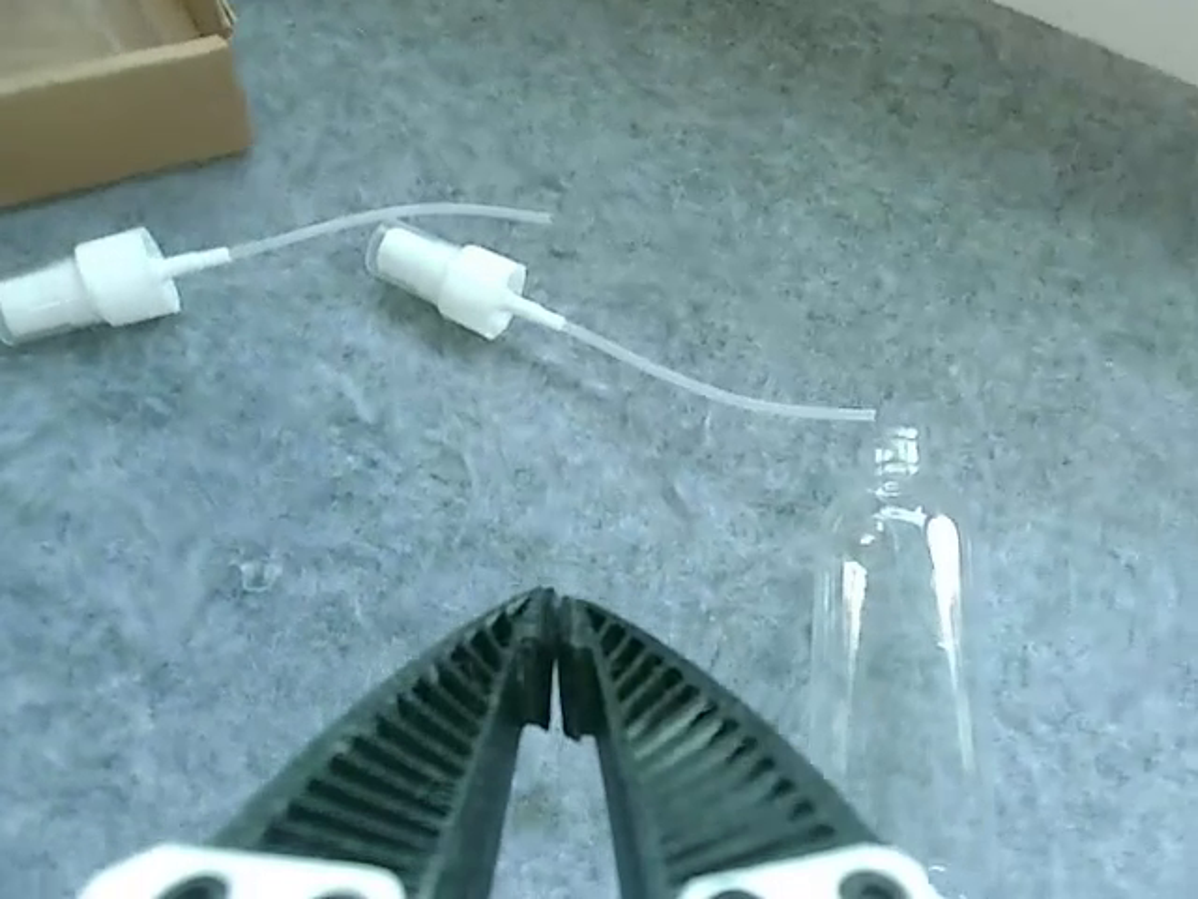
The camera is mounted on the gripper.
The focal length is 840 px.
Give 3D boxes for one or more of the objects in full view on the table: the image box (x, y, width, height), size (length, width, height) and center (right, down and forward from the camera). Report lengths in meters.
white spray nozzle: [367, 227, 198, 112]; [0.057, 0.019, 0.020]; [-0.039, -0.044, 0.242] m

